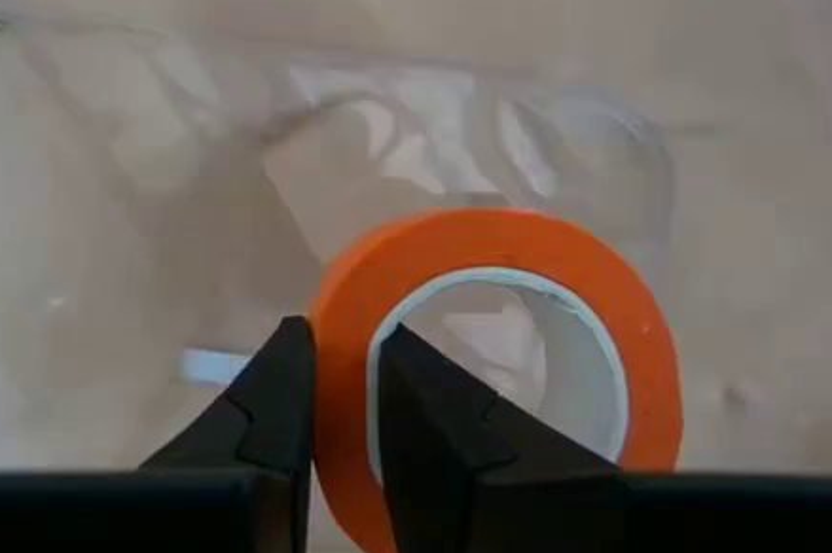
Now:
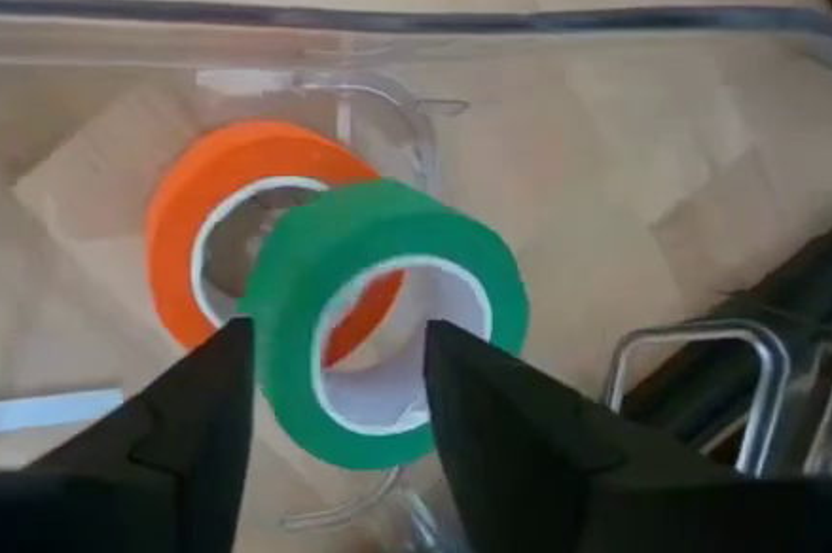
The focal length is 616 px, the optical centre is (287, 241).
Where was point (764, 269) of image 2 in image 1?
out of view
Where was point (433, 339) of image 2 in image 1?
on the gripper
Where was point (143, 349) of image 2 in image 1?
hidden
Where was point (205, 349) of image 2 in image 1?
on the gripper
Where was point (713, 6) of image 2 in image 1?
out of view
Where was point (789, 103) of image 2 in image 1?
out of view
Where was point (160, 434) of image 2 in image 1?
on the gripper
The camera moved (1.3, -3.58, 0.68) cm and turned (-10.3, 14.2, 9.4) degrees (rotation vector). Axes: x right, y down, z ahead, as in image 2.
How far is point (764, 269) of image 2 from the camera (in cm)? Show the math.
Same point in image 1: out of view, so can't triangulate
Depth by eye: about 22.0 cm
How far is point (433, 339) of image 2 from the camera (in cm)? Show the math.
Same point in image 1: it moves with the camera, so can't triangulate
Depth by eye: about 10.1 cm
